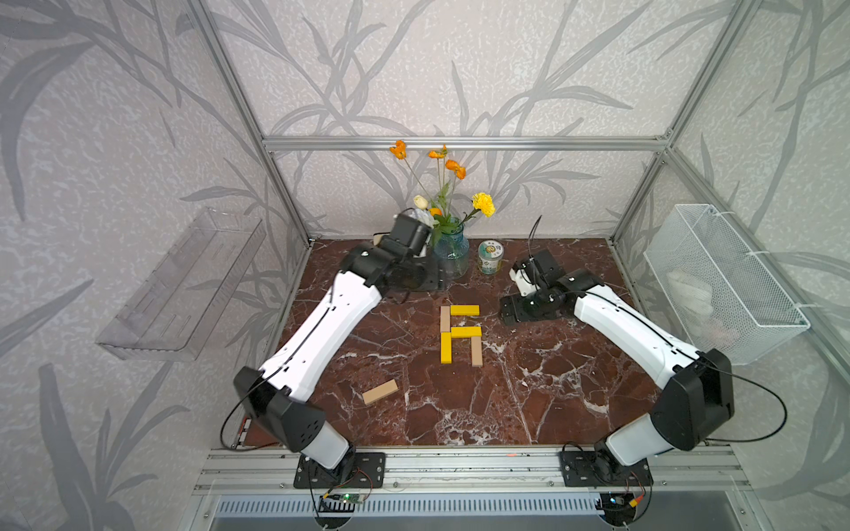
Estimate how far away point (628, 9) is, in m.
0.740
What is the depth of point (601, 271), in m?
1.141
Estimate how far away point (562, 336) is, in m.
0.978
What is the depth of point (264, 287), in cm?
101.7
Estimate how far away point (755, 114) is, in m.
0.723
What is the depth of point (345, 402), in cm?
85.3
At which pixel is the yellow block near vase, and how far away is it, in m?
(454, 310), 1.032 m
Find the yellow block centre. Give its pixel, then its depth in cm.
(457, 331), 97.7 cm
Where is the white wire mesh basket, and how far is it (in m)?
(712, 290), 0.778 m
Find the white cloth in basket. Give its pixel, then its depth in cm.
(695, 296), 77.6 cm
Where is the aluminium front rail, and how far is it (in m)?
(476, 469), 0.766 m
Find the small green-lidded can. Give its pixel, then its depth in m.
(490, 252), 1.079 m
